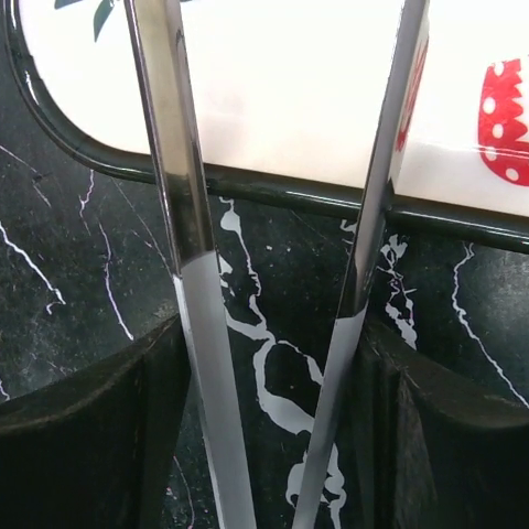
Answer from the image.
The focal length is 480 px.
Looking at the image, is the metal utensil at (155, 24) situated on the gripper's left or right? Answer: Easy: left.
